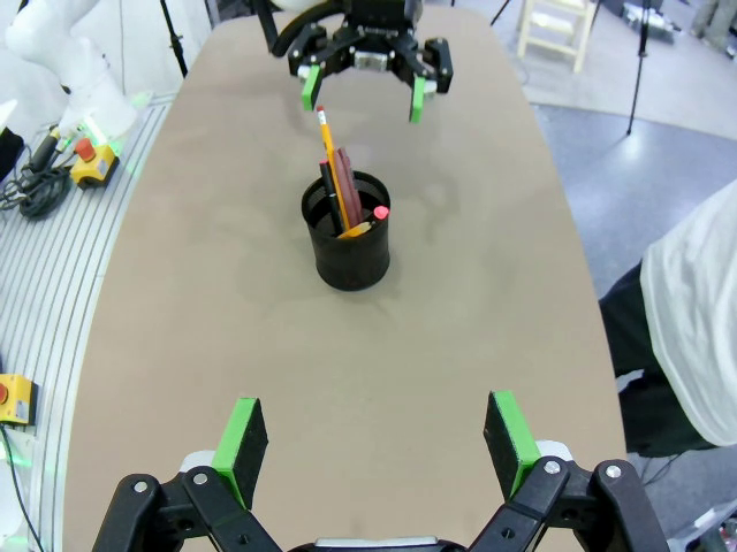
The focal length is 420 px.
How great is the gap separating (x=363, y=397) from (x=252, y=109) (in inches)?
18.79

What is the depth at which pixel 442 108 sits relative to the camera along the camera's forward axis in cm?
58.9

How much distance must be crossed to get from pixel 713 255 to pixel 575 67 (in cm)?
242.0

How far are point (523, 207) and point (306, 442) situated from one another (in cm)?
37.4

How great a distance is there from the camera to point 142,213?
51.3cm

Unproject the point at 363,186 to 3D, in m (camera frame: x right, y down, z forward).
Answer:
(-0.006, -0.099, 0.401)

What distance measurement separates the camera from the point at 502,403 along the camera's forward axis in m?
0.118

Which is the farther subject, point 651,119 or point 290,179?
point 651,119

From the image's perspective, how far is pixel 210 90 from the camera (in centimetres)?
64.2

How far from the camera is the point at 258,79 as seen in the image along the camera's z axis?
646mm

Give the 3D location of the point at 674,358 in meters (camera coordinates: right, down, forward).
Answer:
(0.437, 0.100, 0.482)

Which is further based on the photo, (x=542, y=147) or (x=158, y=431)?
(x=542, y=147)

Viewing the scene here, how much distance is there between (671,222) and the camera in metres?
1.644

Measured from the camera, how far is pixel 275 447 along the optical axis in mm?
370

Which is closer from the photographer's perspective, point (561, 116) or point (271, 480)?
point (271, 480)

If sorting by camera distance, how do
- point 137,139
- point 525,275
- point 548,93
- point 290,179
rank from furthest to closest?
point 548,93 → point 137,139 → point 290,179 → point 525,275

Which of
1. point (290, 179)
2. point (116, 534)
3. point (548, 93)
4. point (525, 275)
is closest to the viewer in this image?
point (116, 534)

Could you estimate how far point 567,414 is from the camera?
374mm

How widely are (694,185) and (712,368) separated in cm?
202.3

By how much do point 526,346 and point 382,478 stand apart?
7.74 inches

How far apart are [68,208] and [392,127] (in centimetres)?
67.8

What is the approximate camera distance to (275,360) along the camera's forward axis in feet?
1.353

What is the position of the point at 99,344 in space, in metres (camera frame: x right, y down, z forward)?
(-0.320, 0.066, 0.423)
